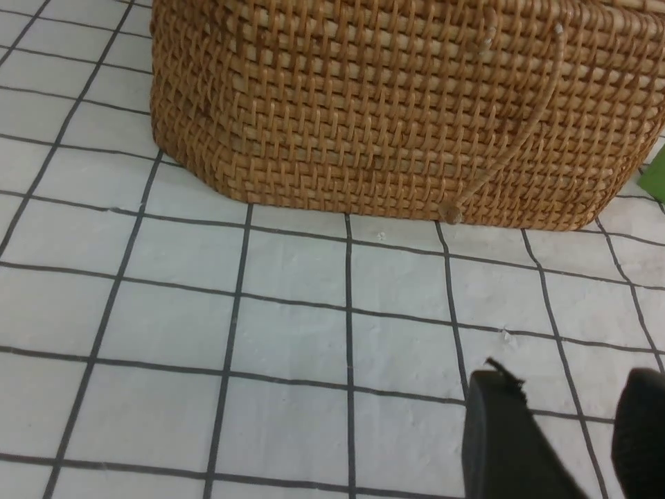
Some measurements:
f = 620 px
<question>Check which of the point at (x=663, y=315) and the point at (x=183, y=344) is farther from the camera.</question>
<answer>point at (x=663, y=315)</answer>
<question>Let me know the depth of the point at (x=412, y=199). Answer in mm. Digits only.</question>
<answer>308</answer>
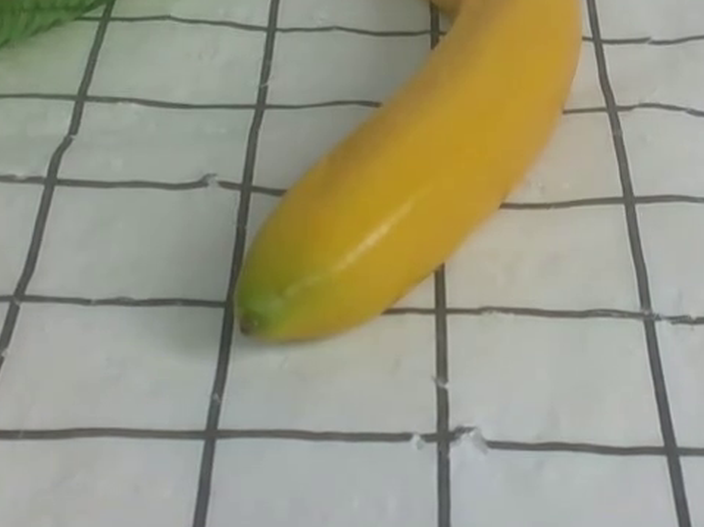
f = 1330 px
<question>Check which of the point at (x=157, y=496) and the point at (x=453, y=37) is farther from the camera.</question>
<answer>point at (x=453, y=37)</answer>
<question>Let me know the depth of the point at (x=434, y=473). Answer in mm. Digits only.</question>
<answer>271</answer>
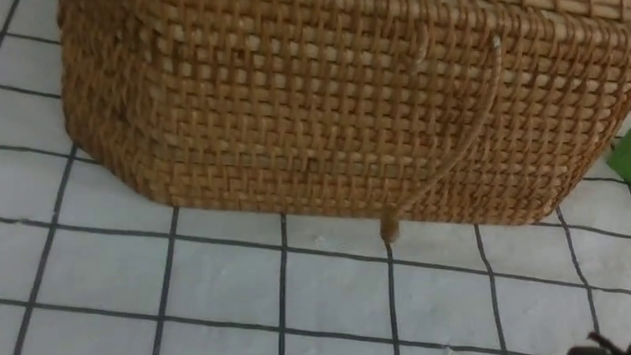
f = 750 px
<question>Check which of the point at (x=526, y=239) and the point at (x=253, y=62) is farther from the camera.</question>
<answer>point at (x=526, y=239)</answer>
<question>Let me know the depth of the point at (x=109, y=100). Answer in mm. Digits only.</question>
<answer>311</answer>
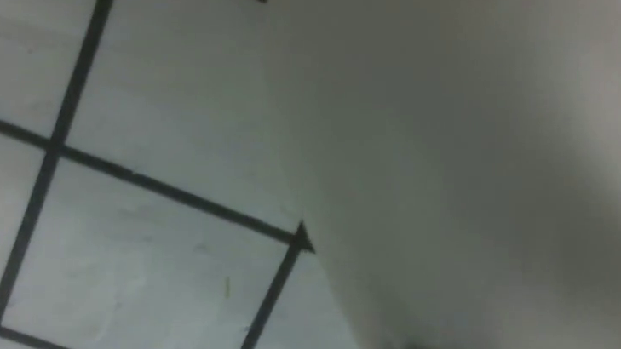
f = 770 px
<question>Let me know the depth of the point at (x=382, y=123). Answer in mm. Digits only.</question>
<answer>124</answer>
